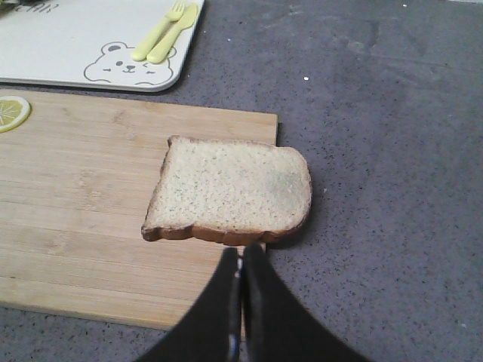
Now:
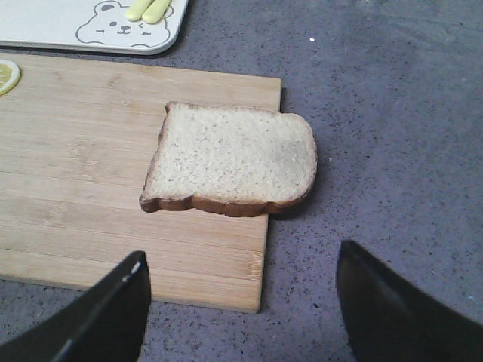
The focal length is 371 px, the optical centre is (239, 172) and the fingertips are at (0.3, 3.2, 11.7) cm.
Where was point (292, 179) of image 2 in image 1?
[288, 209]
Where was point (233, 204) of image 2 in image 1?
[231, 233]
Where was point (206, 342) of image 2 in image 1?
out of view
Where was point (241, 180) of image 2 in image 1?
[240, 210]
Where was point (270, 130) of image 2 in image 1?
[267, 162]
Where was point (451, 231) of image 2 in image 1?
[442, 260]
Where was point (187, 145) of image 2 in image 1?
[188, 177]
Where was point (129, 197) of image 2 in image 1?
[131, 227]
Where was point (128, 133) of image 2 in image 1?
[132, 165]
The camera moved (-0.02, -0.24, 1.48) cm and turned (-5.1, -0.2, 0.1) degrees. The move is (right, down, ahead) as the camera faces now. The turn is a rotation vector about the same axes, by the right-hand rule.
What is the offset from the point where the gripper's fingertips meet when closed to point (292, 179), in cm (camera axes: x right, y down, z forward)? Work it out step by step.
Match in image 1: (288, 209)
Lens distortion: small
Corrected for the turn = (288, 209) rotated by (5.1, 0.2, -0.1) degrees = (289, 176)
Parallax in x = 289 - 292 = -3 px, too small to triangulate
Depth by eye: about 29.9 cm
Right of the camera = (x - centre x) * depth / focal length = (292 - 239) * 29.9 / 371 = 4.3 cm
Down from the camera = (y - centre y) * depth / focal length = (179 - 172) * 29.9 / 371 = 0.6 cm
From the fingertips = (right, down, depth) - fingertips = (4.3, 0.6, 29.9) - (0.3, 3.2, 11.7) = (4.0, -2.6, 18.2) cm
Between the fingers? no
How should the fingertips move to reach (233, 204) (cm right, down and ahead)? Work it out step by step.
Match in image 1: (231, 233)
Lens distortion: small
Corrected for the turn = (231, 233) rotated by (5.1, 0.2, -0.1) degrees = (232, 199)
Parallax in y = 199 - 204 = -5 px, too small to triangulate
Depth by eye: about 28.7 cm
Right of the camera = (x - centre x) * depth / focal length = (233 - 239) * 28.7 / 371 = -0.5 cm
Down from the camera = (y - centre y) * depth / focal length = (204 - 172) * 28.7 / 371 = 2.5 cm
From the fingertips = (right, down, depth) - fingertips = (-0.5, 2.5, 28.7) - (0.3, 3.2, 11.7) = (-0.8, -0.7, 17.0) cm
Between the fingers? no
